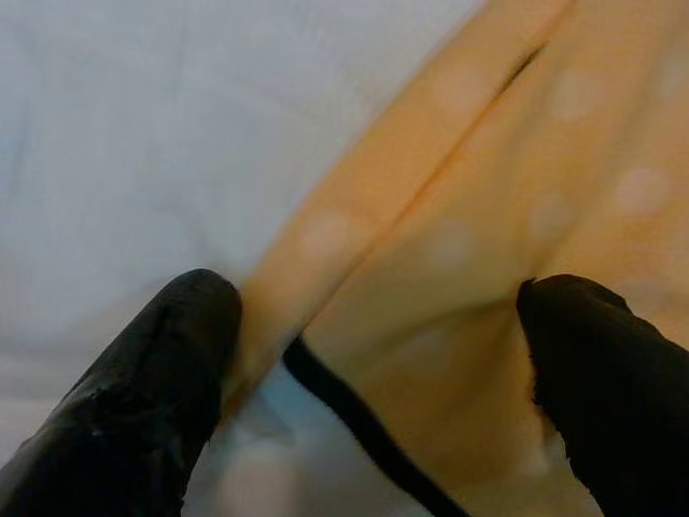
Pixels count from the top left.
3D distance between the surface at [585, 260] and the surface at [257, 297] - 7 cm
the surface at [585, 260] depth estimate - 10 cm
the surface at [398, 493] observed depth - 10 cm
